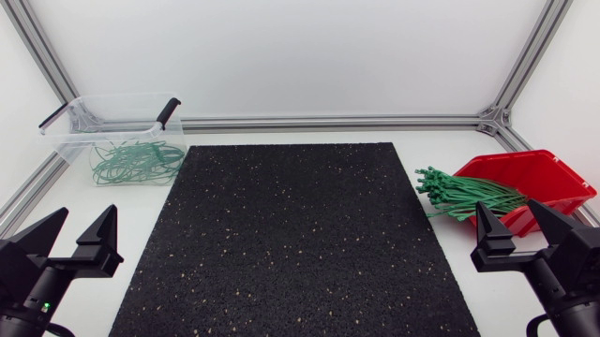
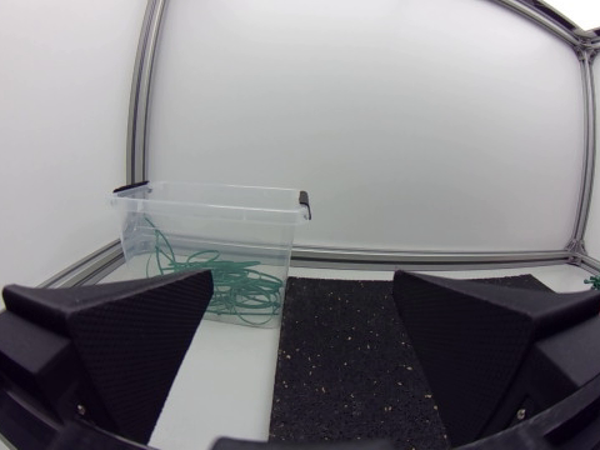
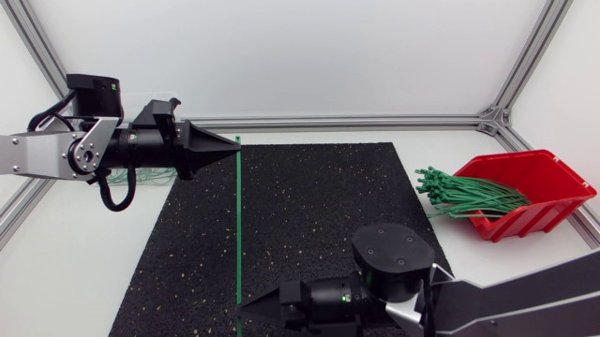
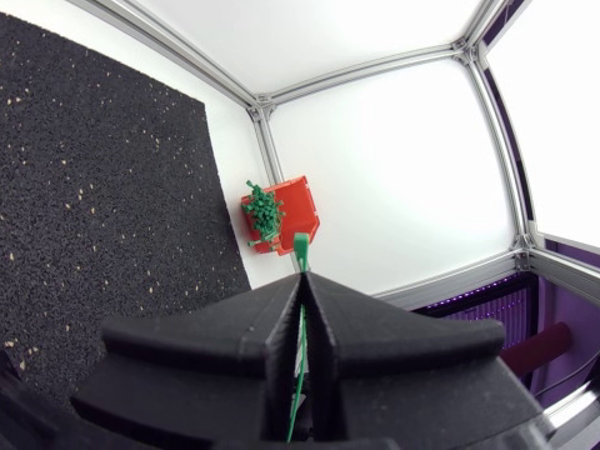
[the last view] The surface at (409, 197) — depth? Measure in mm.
828
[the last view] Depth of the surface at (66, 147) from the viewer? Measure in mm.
202
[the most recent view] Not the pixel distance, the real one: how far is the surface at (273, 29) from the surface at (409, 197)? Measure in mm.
613
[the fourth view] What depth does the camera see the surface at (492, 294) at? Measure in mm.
2282
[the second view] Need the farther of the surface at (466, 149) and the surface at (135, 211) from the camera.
surface at (466, 149)
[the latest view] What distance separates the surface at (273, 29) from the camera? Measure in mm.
513
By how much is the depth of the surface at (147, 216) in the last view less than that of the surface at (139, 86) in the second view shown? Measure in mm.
202
